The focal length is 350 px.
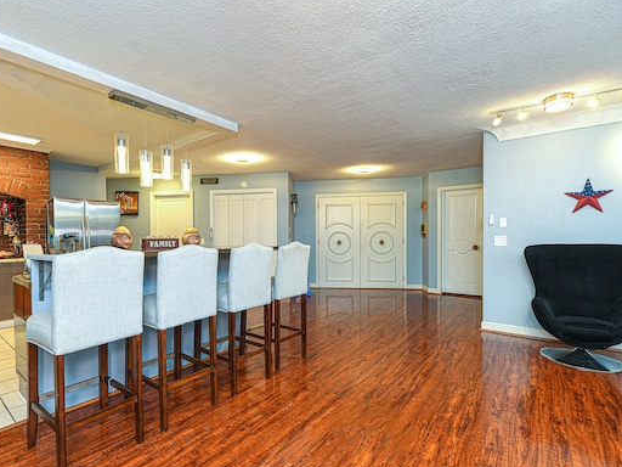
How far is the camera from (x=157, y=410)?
223cm

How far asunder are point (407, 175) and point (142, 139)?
16.4ft

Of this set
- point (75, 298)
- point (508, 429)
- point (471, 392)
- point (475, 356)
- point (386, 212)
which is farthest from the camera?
point (386, 212)

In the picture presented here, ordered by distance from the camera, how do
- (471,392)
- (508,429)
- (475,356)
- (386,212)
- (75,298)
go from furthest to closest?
(386,212) > (475,356) > (471,392) > (508,429) > (75,298)

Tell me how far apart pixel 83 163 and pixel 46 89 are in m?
2.96

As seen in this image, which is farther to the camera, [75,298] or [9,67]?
[9,67]

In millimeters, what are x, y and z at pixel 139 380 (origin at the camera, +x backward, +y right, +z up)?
(-1852, -950, -807)

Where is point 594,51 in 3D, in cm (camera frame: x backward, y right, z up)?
(-252, 185, 119)

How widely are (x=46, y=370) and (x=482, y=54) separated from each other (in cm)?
349

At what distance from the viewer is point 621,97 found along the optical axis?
342cm

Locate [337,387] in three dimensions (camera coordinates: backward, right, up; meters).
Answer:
(-2.65, 0.19, -1.16)

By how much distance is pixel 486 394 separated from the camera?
2603mm

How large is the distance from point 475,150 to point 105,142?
498 centimetres

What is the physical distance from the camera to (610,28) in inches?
88.7

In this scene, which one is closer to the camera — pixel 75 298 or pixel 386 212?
pixel 75 298

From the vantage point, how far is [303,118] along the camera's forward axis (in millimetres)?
3682

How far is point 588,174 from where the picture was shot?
3.79 m

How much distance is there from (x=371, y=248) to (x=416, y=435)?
5631 mm

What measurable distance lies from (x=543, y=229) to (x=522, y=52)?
218 cm

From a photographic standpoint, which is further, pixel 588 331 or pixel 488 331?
pixel 488 331

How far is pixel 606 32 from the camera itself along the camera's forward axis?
2.29 metres

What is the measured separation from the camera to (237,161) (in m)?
5.58

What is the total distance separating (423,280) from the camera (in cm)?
729
